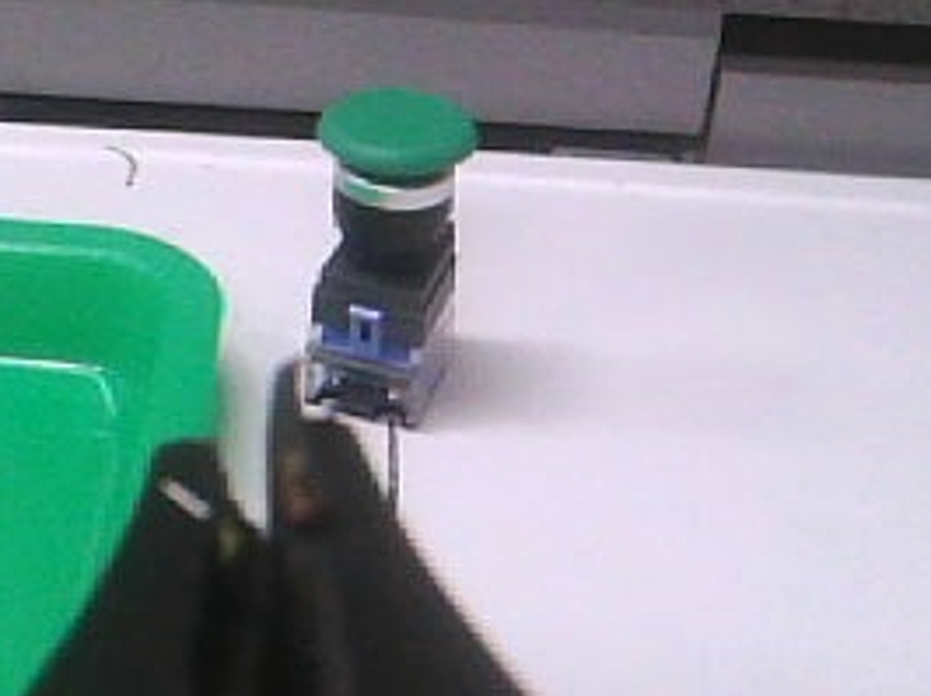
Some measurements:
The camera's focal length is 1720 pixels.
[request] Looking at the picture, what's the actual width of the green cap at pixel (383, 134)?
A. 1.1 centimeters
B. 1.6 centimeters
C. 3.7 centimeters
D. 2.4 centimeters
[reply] C.
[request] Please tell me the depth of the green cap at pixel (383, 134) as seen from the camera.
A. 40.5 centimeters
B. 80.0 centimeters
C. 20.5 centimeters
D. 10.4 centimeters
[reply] A.
